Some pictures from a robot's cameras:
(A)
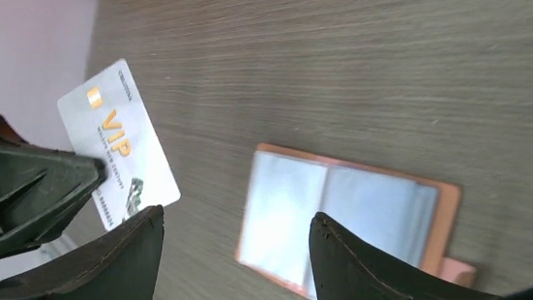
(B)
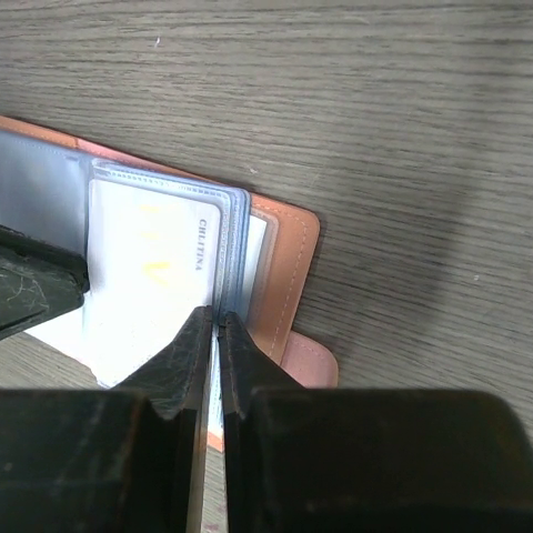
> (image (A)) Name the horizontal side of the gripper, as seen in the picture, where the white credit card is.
left
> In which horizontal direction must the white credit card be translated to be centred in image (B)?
right
